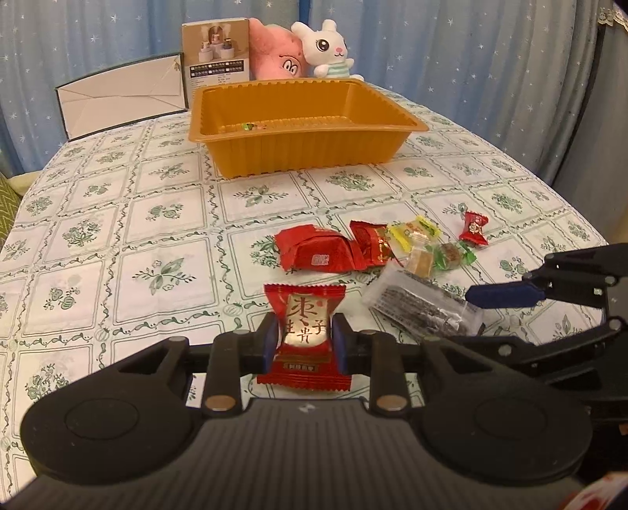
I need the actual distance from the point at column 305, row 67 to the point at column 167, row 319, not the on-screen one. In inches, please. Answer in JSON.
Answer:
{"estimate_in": 23.7}
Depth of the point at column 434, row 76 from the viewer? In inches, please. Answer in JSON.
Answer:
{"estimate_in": 31.8}
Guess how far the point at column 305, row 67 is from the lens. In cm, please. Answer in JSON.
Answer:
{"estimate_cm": 56.7}
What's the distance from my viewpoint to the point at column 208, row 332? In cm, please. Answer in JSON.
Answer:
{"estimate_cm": 18.1}
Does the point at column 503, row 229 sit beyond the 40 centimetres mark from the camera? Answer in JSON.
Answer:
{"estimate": false}
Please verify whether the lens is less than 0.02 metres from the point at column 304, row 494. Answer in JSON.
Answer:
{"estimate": false}
